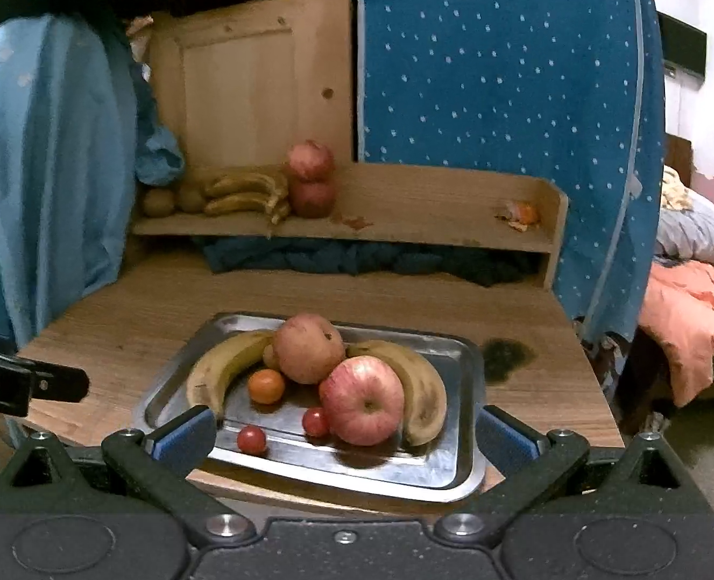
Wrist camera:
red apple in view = Yes.
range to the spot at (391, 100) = 21.8 inches.
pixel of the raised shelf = (422, 221)
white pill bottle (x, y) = White pill bottle not found.
